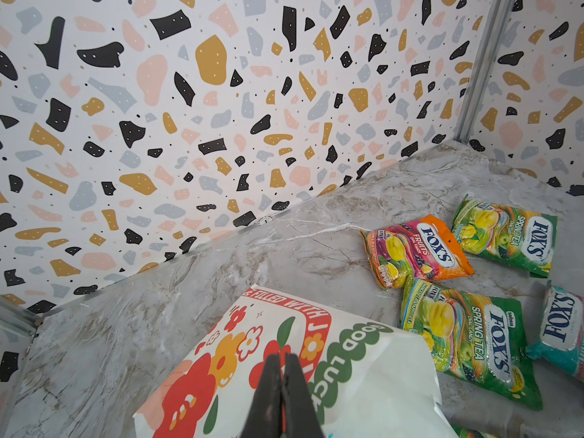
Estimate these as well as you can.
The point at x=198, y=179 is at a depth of 0.529 m.
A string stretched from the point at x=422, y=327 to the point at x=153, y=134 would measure 0.539 m.
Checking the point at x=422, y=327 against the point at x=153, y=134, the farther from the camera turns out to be the point at x=153, y=134.
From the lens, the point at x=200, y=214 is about 0.575 m away.
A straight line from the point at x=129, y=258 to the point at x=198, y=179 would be 0.245 m long.
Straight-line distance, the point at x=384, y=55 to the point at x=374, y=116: 0.117 m.
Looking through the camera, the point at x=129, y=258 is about 0.560 m away.
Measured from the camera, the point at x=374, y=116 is 0.616 m away.
